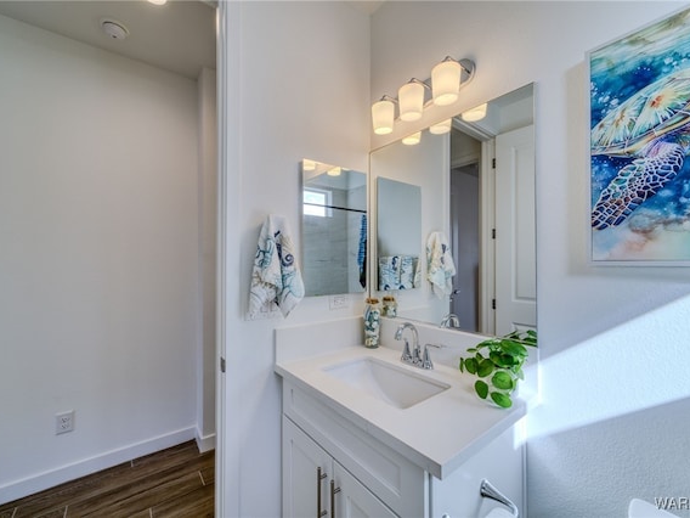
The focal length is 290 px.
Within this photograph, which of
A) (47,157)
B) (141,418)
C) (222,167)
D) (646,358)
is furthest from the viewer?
(141,418)

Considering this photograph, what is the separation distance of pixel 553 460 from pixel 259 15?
2.14 meters

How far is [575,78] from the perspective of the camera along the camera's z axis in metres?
0.97

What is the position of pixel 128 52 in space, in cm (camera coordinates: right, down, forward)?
(-143, -135, 181)

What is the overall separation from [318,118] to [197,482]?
223 centimetres

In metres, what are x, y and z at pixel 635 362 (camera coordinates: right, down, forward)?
(0.84, 0.30, 0.87)

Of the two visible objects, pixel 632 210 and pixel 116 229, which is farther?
pixel 116 229

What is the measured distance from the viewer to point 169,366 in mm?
2021

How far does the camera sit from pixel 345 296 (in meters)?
1.58

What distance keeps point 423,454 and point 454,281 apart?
2.53 ft

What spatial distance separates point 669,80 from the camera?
2.67ft

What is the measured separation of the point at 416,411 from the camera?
0.90 m

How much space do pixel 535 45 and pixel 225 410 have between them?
6.08 feet

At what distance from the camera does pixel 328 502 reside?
103cm

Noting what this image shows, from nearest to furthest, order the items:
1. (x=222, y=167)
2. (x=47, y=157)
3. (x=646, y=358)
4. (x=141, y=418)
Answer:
1. (x=646, y=358)
2. (x=222, y=167)
3. (x=47, y=157)
4. (x=141, y=418)

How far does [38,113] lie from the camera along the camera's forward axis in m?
1.57

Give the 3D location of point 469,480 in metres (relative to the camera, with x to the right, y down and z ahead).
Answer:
(0.34, 0.62, 0.81)

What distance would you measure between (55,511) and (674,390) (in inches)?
106

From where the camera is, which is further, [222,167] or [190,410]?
[190,410]

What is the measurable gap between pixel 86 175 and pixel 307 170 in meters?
1.46

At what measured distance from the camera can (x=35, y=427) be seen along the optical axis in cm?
157

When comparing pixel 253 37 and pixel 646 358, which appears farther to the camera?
pixel 253 37

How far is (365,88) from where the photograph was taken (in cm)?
172
